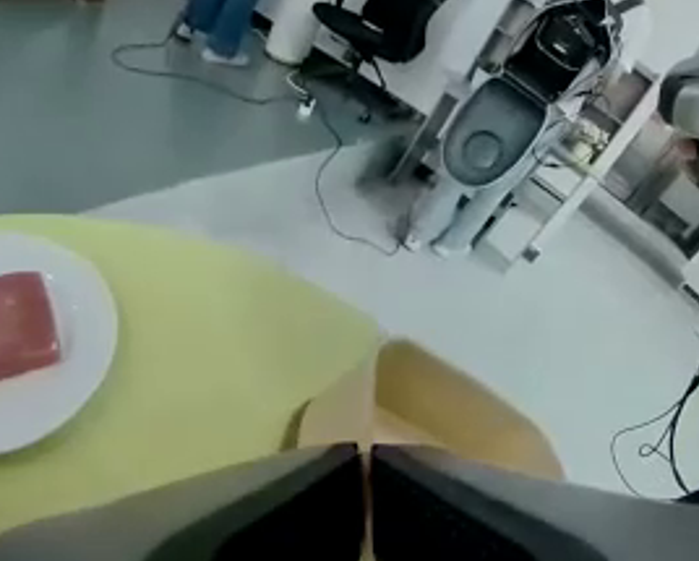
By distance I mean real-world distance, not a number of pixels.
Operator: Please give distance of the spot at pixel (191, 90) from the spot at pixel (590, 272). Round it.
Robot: It comes to 276 cm.
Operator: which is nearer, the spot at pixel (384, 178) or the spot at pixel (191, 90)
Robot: The spot at pixel (191, 90), I think.
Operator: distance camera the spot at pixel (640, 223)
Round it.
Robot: It's about 345 cm away.
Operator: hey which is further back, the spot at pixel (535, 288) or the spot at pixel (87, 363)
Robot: The spot at pixel (535, 288) is further.
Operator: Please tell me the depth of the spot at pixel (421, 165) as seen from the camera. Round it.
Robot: The spot at pixel (421, 165) sits about 242 cm away.
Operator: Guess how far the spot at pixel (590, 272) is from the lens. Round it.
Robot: About 257 cm.
